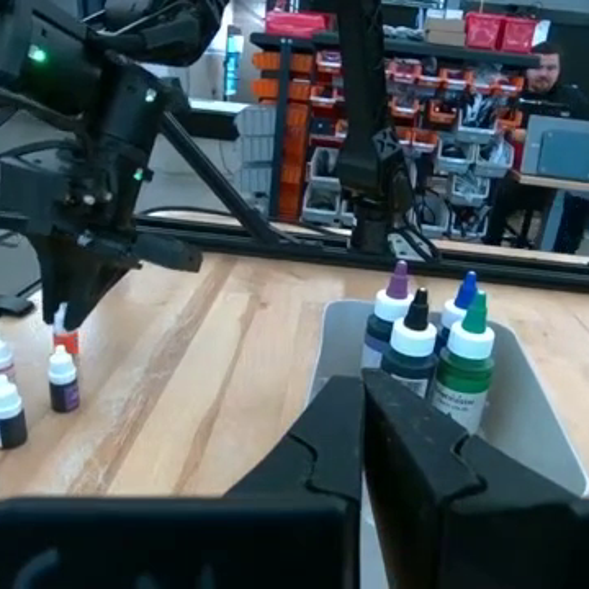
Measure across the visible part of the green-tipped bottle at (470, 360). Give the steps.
Real size: about 3.3 cm
Endpoints: (441, 353), (493, 366)
Size in pixels = sqrt((493 - 441)^2 + (366 - 353)^2) = 54 px
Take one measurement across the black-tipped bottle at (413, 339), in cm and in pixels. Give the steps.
Real size: about 2.8 cm
Endpoints: (393, 332), (435, 347)
Size in pixels = sqrt((435 - 393)^2 + (347 - 332)^2) = 45 px
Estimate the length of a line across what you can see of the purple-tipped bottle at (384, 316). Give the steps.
Real size: about 7.2 cm
Endpoints: (361, 363), (407, 272)
Size in pixels = sqrt((407 - 361)^2 + (363 - 272)^2) = 102 px
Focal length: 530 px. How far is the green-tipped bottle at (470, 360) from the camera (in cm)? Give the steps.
Depth = focal length * real size / size in pixels = 530 * 3.3 / 54 = 32.4 cm
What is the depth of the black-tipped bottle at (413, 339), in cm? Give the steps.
Depth = focal length * real size / size in pixels = 530 * 2.8 / 45 = 33.0 cm
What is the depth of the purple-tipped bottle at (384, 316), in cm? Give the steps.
Depth = focal length * real size / size in pixels = 530 * 7.2 / 102 = 37.4 cm
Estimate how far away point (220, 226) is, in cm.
75.3
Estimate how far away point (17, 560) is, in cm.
3.7
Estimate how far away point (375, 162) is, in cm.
64.5
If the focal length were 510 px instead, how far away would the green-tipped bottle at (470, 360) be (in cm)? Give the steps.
Depth = focal length * real size / size in pixels = 510 * 3.3 / 54 = 31.2 cm
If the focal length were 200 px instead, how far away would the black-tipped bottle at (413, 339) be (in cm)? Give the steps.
Depth = focal length * real size / size in pixels = 200 * 2.8 / 45 = 12.4 cm
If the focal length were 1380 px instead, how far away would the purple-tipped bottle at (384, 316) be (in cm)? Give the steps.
Depth = focal length * real size / size in pixels = 1380 * 7.2 / 102 = 97.4 cm
